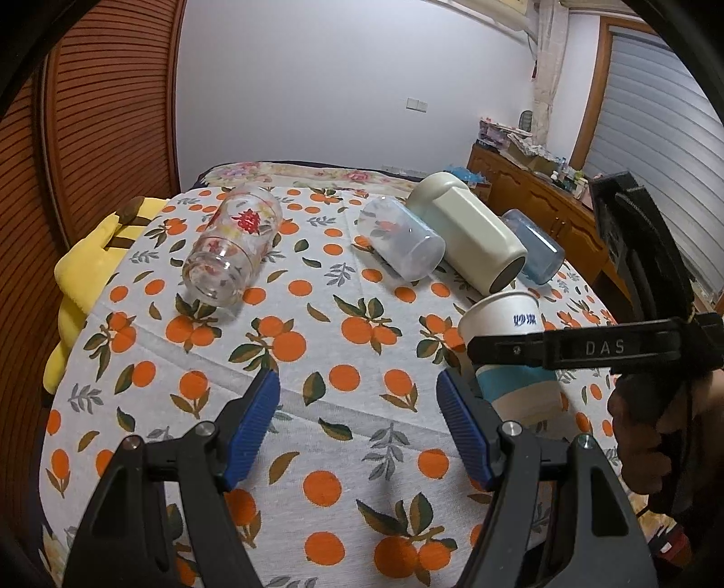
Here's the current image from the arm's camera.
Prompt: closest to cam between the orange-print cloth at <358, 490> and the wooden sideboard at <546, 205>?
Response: The orange-print cloth

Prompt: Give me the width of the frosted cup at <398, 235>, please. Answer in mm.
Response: Approximately 51mm

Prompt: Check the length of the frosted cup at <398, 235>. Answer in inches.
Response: Approximately 3.7in

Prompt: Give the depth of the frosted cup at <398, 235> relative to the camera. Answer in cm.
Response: Approximately 25.1cm

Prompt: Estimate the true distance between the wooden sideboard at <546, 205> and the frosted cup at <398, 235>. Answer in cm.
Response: Approximately 164.6cm

